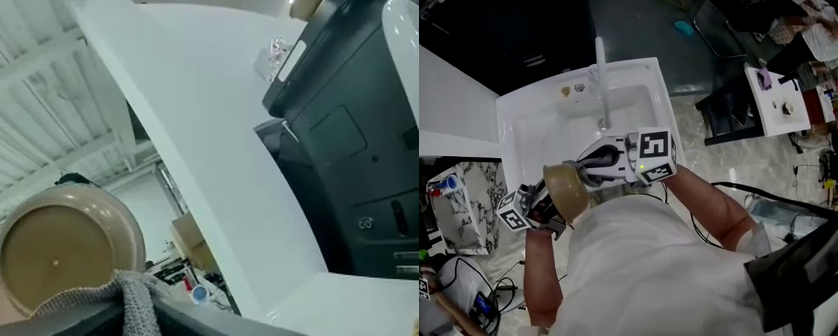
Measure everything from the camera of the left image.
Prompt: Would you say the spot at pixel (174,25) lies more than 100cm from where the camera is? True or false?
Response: false

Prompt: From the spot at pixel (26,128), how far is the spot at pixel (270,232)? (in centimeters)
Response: 258.9

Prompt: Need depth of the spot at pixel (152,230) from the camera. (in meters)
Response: 3.221

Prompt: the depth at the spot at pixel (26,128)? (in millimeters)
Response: 1644

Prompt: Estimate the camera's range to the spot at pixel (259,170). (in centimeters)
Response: 57.2

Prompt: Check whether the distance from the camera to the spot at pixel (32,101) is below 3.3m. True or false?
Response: true

